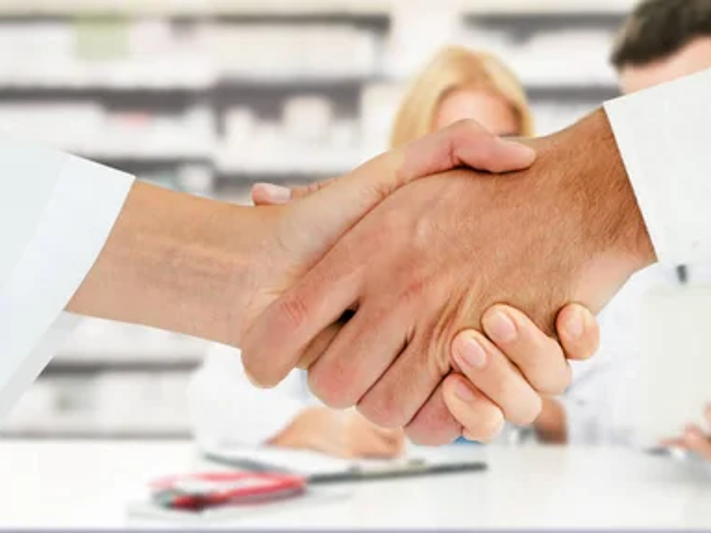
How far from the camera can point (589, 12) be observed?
4.72 metres

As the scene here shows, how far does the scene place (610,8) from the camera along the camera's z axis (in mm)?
4688

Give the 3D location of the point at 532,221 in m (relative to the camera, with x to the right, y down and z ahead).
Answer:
(0.17, -0.04, 1.12)

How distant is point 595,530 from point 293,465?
0.58 m

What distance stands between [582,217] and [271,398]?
1.74 meters

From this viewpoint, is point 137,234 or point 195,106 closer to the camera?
point 137,234

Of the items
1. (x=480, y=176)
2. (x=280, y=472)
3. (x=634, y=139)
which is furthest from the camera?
(x=280, y=472)

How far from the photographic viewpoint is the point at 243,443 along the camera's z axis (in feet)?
8.75

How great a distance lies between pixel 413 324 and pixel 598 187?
261 mm

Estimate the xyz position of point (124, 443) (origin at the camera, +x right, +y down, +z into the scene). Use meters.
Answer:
(-0.50, 0.39, 2.55)

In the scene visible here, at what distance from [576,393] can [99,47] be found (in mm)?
2647

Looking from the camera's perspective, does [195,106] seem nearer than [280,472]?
No

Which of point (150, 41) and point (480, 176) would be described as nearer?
point (480, 176)

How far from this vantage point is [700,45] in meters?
2.82

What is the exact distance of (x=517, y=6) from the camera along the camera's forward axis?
4.74 meters

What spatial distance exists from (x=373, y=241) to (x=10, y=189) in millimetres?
358

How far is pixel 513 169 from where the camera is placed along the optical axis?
3.75 ft

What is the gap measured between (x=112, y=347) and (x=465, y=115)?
237 cm

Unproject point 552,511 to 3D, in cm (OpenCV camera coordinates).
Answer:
(29, 36, 169)

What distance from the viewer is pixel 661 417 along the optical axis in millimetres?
2122

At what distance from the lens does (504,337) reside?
1.16m

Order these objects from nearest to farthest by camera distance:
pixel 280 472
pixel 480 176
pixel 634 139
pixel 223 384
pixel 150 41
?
pixel 634 139, pixel 480 176, pixel 280 472, pixel 223 384, pixel 150 41

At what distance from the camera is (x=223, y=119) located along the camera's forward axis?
16.1 feet
